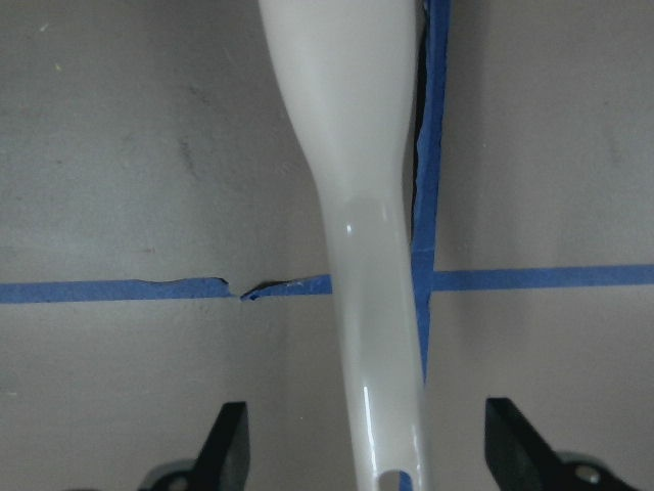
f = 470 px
Need depth of point x=214, y=63 from the camera. 0.168 metres
Need depth of point x=351, y=378 from the camera. 0.138 metres
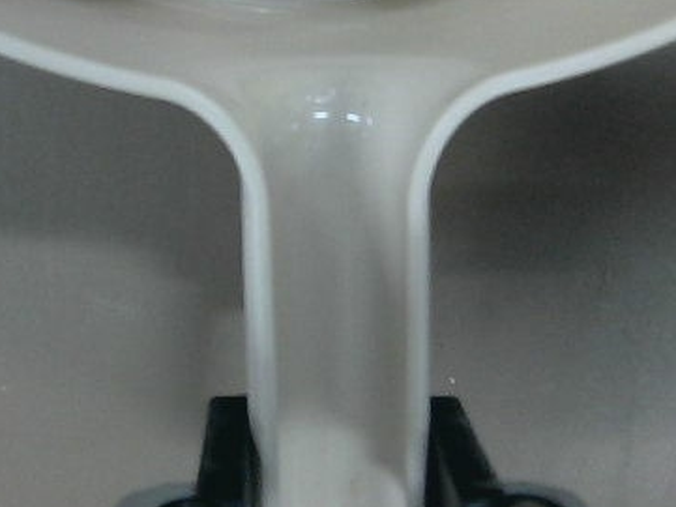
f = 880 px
Need depth of point x=118, y=339 from the camera. 0.219 metres
Need depth of point x=631, y=429 from the camera. 0.236 metres
